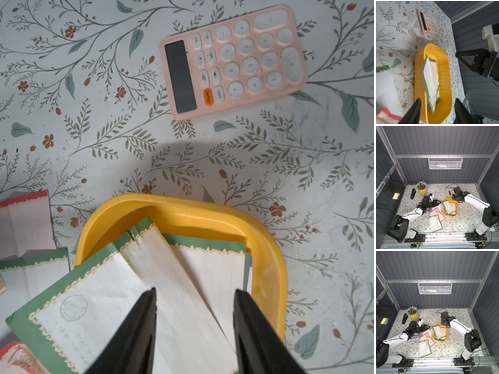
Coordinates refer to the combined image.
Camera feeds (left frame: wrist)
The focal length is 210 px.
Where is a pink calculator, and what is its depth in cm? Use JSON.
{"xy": [231, 61], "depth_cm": 21.5}
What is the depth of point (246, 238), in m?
0.210
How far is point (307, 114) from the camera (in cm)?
21.3
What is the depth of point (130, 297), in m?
0.181
